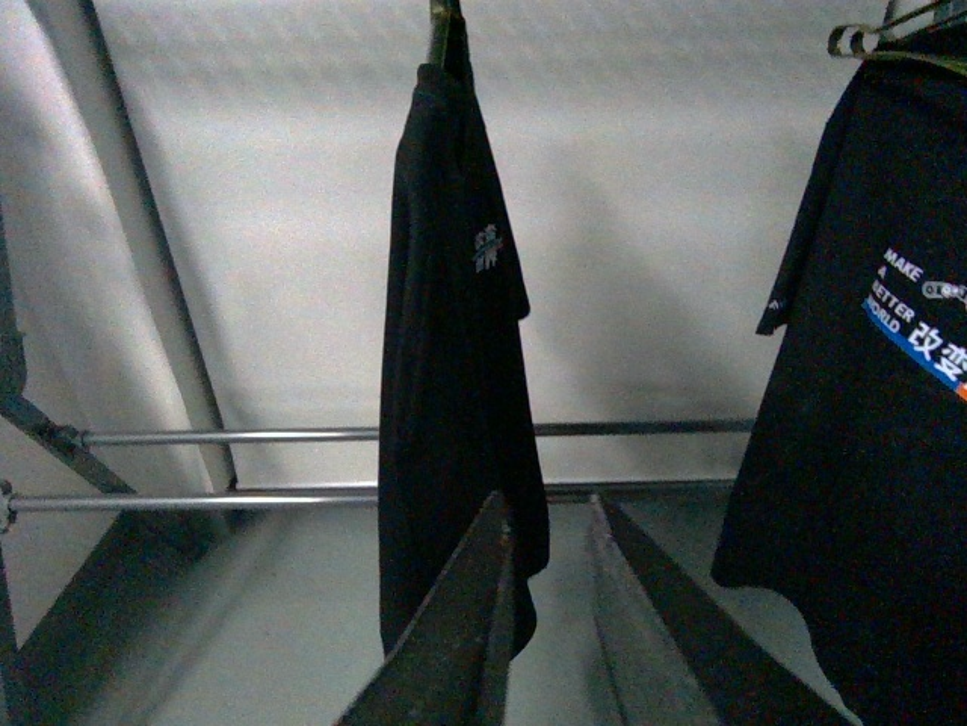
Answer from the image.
The black T-shirt at (x=431, y=313), left of the hand or right of it?
left

Going 80 mm along the direction the fingers point: short of the black T-shirt at (x=431, y=313) still? Write 1 for yes and 0 for no.
1

